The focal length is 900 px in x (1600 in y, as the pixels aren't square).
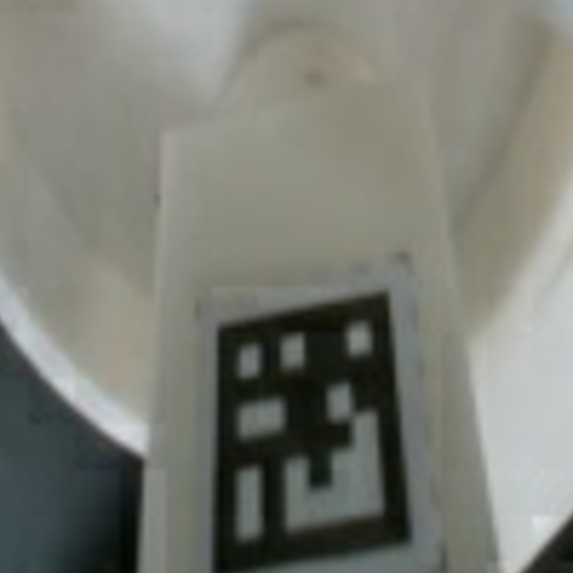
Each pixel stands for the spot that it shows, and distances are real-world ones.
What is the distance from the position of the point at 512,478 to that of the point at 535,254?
0.019 meters

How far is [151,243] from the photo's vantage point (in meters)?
0.147

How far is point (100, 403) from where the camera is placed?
5.29 inches

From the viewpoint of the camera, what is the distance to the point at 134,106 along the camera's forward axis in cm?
14.4

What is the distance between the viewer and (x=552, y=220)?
0.134 m

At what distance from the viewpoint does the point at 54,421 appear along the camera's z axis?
17.0 cm

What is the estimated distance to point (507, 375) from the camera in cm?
13.4

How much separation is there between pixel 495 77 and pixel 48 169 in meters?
0.072

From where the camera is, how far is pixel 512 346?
13.3 centimetres

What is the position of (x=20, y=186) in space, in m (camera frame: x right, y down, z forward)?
(-0.041, -0.009, 0.137)

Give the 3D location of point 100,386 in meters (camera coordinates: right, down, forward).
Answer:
(-0.028, 0.008, 0.134)

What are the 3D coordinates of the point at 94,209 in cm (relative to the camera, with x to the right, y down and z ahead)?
(-3.1, -0.7, 14.4)

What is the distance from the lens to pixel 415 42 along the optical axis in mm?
145

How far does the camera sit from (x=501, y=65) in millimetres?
144

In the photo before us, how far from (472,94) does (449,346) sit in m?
0.069
